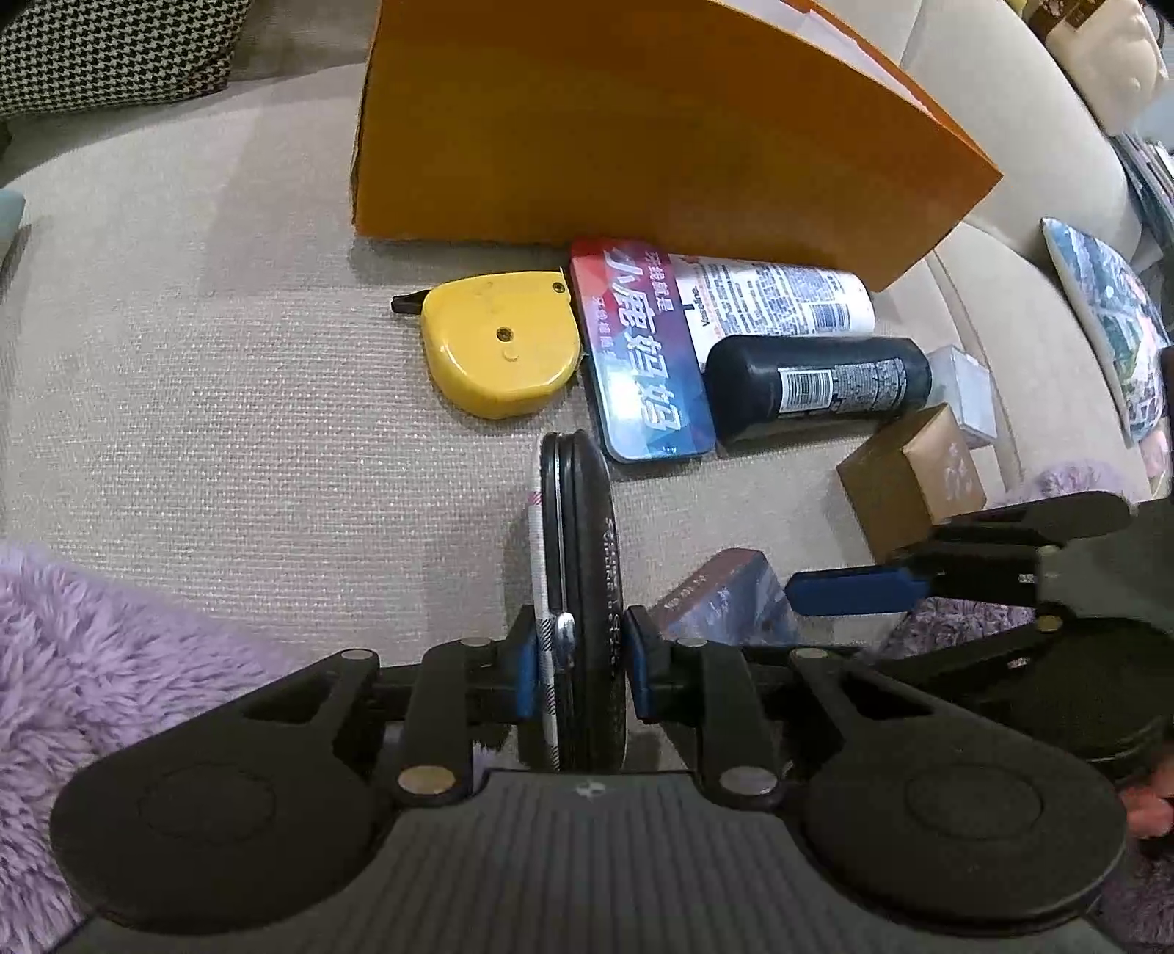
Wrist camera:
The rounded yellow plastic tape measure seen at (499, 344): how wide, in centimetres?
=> 5.7 cm.
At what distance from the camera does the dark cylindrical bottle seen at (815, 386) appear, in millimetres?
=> 213 mm.
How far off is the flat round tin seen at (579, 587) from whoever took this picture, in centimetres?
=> 13.8 cm.
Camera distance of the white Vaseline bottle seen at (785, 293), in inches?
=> 9.4 in.
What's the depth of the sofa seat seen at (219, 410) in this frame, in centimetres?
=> 16.3 cm.
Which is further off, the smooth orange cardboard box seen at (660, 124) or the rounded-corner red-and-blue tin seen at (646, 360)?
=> The rounded-corner red-and-blue tin.
